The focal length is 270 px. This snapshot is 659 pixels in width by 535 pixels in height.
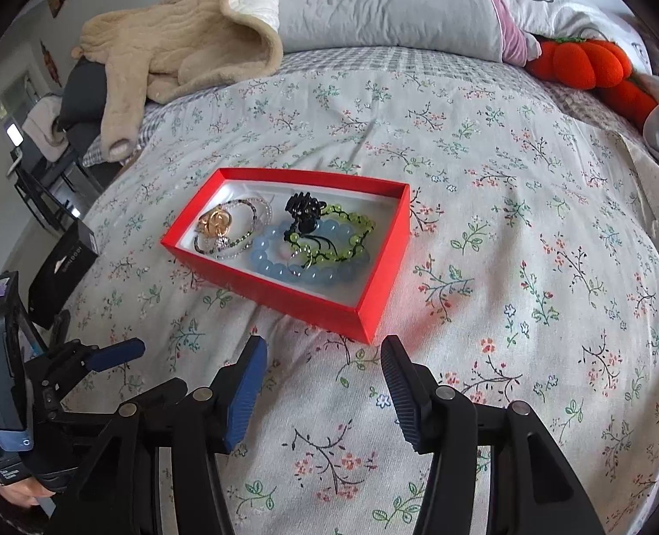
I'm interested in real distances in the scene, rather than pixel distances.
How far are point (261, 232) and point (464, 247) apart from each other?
0.16 m

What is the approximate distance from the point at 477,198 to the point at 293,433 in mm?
243

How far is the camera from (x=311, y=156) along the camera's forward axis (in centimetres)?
29.7

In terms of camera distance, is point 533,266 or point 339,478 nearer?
point 339,478

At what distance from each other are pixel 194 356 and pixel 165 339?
4.2 centimetres

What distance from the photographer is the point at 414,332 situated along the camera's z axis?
6.53 inches

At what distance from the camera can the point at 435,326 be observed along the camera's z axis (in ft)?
0.53

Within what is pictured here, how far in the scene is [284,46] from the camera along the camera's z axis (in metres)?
0.56

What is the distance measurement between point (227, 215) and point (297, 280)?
102mm

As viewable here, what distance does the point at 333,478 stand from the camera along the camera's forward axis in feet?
0.40

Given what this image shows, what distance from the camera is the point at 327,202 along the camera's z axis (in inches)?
7.55

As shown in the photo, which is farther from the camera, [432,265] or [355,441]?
[432,265]

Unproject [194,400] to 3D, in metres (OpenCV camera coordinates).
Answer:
(-0.042, 0.041, 0.069)

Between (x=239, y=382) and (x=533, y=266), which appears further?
(x=533, y=266)

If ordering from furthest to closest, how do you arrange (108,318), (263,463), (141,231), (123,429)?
1. (141,231)
2. (108,318)
3. (263,463)
4. (123,429)

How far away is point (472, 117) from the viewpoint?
11.55 inches

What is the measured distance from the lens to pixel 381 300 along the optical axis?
161mm

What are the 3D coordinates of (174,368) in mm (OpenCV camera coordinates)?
(-131, 85, 188)

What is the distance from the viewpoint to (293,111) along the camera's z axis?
0.39 m

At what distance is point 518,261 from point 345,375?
157mm

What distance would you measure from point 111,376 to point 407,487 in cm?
27.5

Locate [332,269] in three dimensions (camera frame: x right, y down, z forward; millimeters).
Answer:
(2, 1, 157)

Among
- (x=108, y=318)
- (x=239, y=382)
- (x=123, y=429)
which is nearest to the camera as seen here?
(x=123, y=429)
